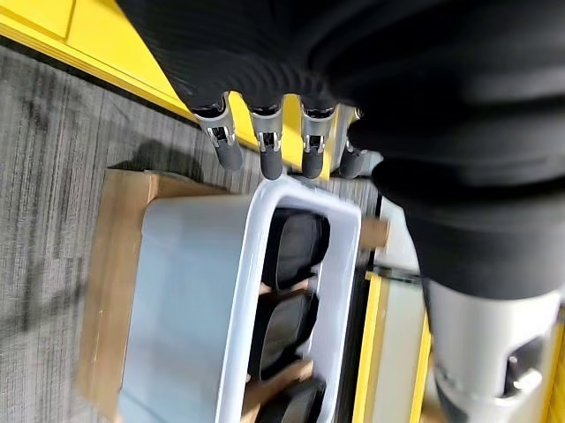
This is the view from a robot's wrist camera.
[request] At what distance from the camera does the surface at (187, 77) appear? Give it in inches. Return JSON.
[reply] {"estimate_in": 3.3}
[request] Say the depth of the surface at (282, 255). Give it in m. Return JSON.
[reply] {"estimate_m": 0.465}
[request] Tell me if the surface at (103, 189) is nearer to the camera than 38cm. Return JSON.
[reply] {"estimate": false}
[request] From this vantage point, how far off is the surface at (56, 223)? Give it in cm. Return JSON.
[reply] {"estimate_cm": 51.0}
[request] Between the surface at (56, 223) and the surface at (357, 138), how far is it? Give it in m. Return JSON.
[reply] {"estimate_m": 0.629}
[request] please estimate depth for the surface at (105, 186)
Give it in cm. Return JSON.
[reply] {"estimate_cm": 56.1}
